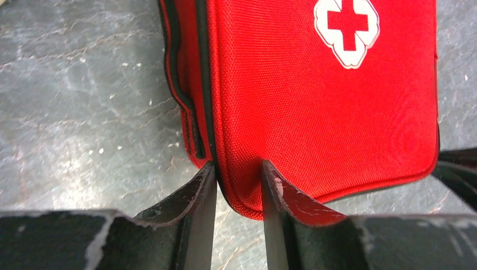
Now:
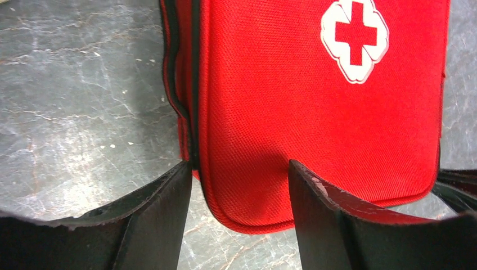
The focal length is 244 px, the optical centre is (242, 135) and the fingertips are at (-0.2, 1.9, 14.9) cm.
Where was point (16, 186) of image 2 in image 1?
[3, 194]
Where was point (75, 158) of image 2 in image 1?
[63, 165]
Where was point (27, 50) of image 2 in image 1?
[12, 58]
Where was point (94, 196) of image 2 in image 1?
[84, 201]
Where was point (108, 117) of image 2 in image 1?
[96, 123]
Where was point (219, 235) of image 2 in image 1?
[213, 238]
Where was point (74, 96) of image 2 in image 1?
[60, 102]
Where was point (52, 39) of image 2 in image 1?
[36, 46]
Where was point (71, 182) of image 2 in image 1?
[59, 189]
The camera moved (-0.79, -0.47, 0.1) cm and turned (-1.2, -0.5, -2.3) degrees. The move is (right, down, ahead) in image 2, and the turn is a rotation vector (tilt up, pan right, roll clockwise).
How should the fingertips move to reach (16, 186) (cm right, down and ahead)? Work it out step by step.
In image 1: (3, 194)
Lens distortion: small, but the shift is too small to rely on once the turn is undone
Depth by eye ≈ 17.4 cm
Right of the camera ≈ -16.4 cm
Down from the camera ≈ 3.7 cm
From the fingertips = (right, down, depth) - fingertips = (-16.4, 3.7, 17.4) - (-0.2, 1.9, 14.9) = (-16.2, 1.8, 2.5) cm
Between the fingers? no
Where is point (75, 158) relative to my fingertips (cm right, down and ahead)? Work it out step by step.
In image 1: (63, 165)
Lens distortion: small
Without the rotation = (63, 165) rotated by (1.2, 0.5, 2.3) degrees = (66, 153)
Shift in x = 66 - 75 = -9 px, too small to triangulate
Depth by eye ≈ 18.7 cm
Right of the camera ≈ -13.0 cm
Down from the camera ≈ 1.8 cm
From the fingertips = (right, down, depth) - fingertips = (-13.0, 1.8, 18.7) - (-0.2, 1.9, 14.9) = (-12.8, -0.1, 3.8) cm
Between the fingers? no
